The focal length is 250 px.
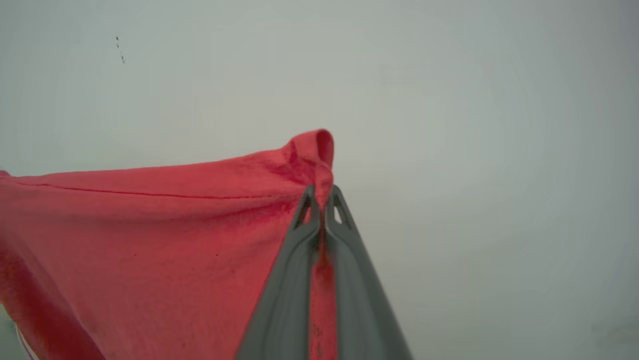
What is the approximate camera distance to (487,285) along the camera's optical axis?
1.018ft

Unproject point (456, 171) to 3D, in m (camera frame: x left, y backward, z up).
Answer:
(-0.160, -0.278, 0.006)

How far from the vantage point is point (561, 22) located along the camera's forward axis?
26.8 centimetres

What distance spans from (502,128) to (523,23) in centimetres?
12.7

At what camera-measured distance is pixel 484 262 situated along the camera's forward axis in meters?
0.30

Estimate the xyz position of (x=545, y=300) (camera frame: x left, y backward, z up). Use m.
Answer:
(-0.295, -0.299, -0.160)

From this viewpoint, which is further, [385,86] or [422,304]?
[422,304]

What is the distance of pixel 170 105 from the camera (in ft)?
1.19

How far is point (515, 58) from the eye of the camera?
0.868 ft

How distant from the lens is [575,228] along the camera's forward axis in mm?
266

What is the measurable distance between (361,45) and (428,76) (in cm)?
8.7

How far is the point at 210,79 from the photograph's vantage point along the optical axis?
1.049 ft

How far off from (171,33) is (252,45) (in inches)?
4.73

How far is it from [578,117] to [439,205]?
0.17 m

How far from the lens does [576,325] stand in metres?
0.30

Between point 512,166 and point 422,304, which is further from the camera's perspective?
point 422,304

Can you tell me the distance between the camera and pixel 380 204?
1.013ft

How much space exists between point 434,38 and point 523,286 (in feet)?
1.08

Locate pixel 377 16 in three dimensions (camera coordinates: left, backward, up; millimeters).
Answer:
(-75, -301, 201)

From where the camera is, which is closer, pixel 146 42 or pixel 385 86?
pixel 385 86

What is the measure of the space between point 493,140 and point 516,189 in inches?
2.54
